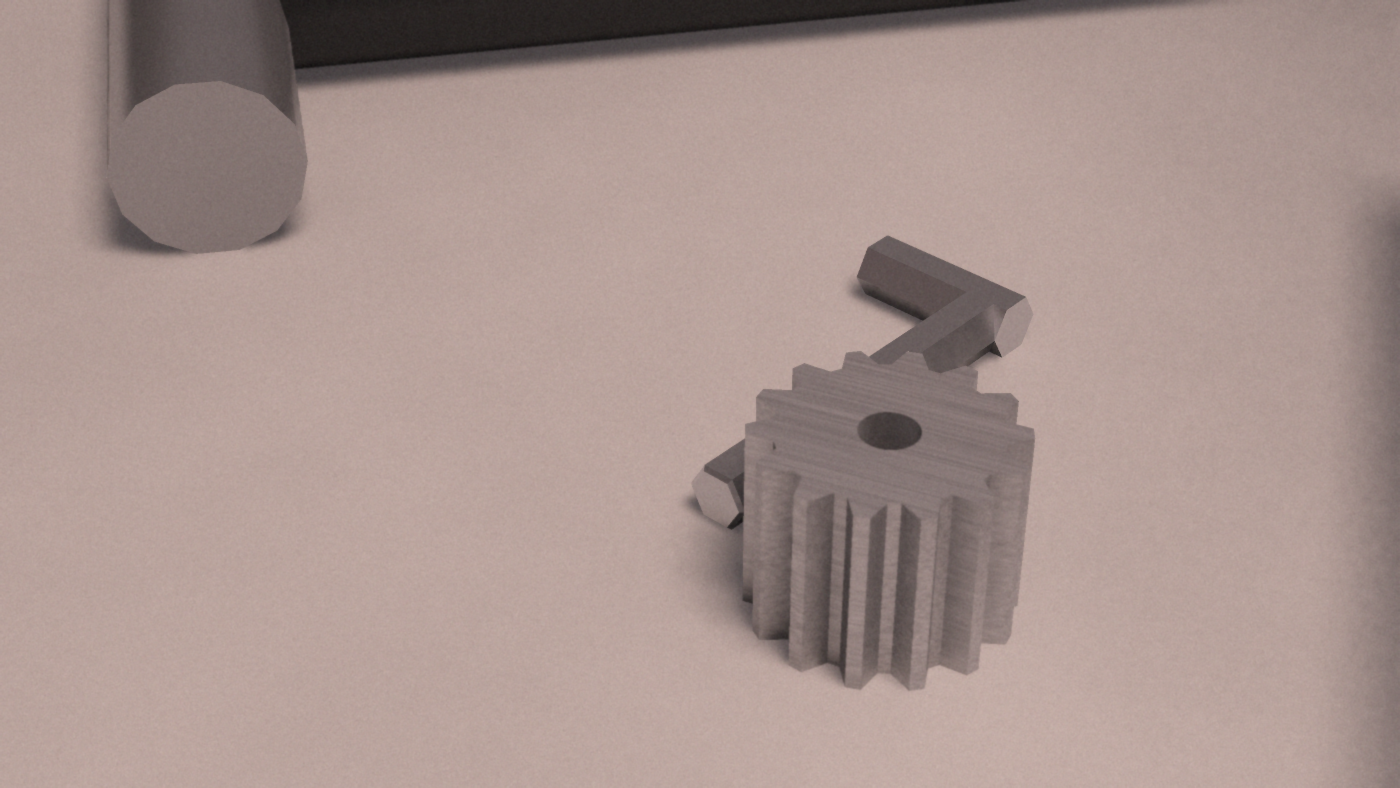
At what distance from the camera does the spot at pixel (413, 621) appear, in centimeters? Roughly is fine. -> 25
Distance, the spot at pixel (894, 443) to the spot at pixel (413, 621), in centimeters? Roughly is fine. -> 6
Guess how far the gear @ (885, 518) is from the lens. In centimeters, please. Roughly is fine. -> 23
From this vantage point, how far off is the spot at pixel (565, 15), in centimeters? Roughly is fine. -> 35
